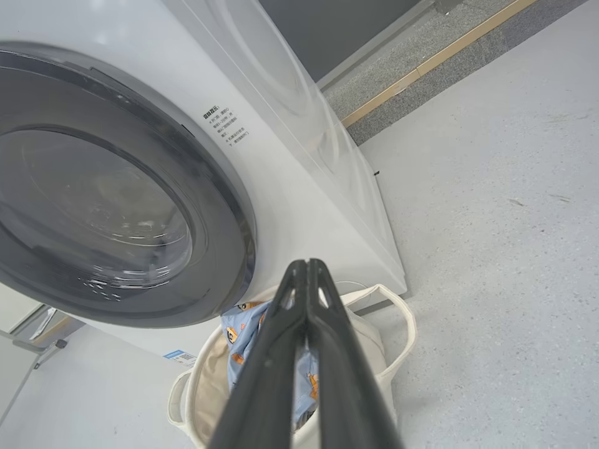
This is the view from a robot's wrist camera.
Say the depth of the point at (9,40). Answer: about 33.5 centimetres
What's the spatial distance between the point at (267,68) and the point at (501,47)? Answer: about 86.9 centimetres
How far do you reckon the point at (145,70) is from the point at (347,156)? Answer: about 48.9 centimetres
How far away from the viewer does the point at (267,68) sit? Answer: about 50.7 centimetres
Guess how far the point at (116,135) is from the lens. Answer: about 37.7 centimetres
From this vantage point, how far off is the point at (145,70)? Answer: about 35.4 centimetres
